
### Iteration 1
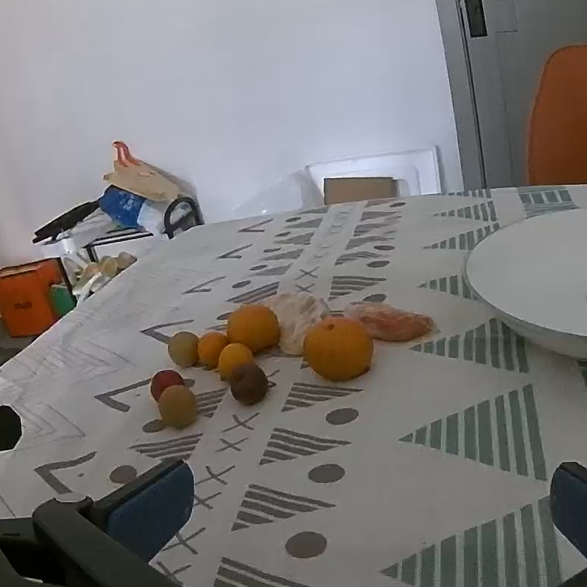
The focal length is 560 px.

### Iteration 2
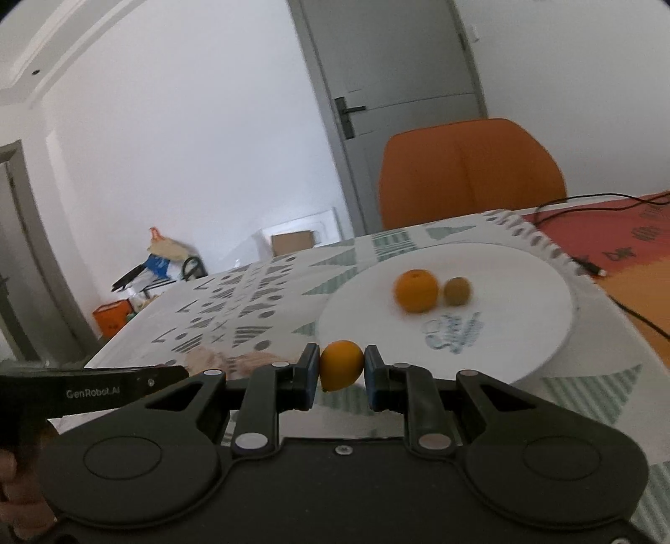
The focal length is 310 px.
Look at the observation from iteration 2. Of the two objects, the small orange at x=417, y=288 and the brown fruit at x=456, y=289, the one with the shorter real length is the brown fruit.
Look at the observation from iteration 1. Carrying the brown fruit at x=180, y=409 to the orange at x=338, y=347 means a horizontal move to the right in the frame.
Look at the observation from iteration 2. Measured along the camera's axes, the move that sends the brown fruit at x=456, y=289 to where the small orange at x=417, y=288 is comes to 3.7 cm to the left, 0.2 cm up and 0.3 cm forward.
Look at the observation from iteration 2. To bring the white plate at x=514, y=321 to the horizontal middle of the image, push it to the left.
